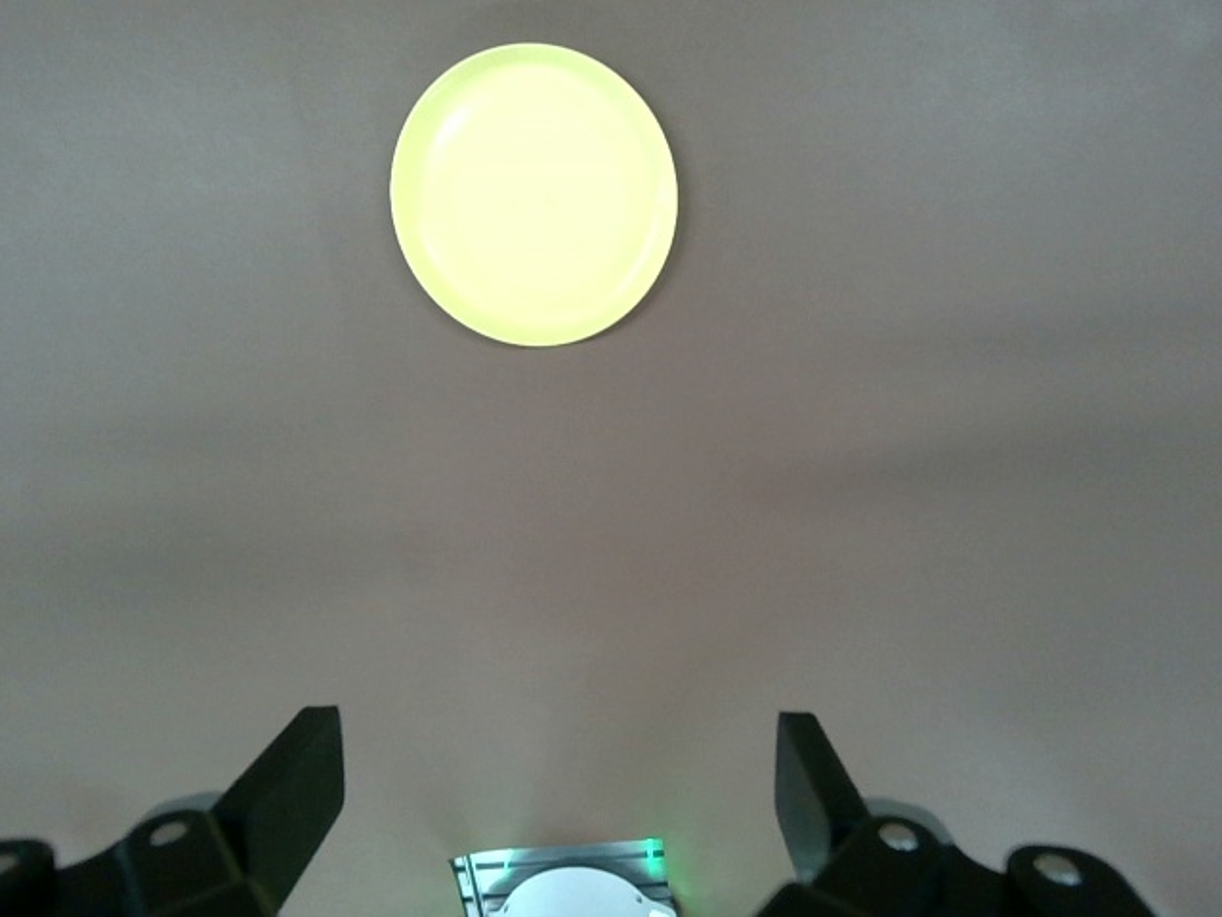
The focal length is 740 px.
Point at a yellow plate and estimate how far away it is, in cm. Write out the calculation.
Position in the image: (531, 172)
Opposite edges: (533, 44), (533, 344)
Apparent size = 344 - 44 = 300 px
True size ≈ 18.5 cm
Distance from the camera = focal length * true size / apparent size = 740 * 18.5 / 300 = 45.6 cm
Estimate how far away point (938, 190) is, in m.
0.483
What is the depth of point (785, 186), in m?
0.483
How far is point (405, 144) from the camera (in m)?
0.465
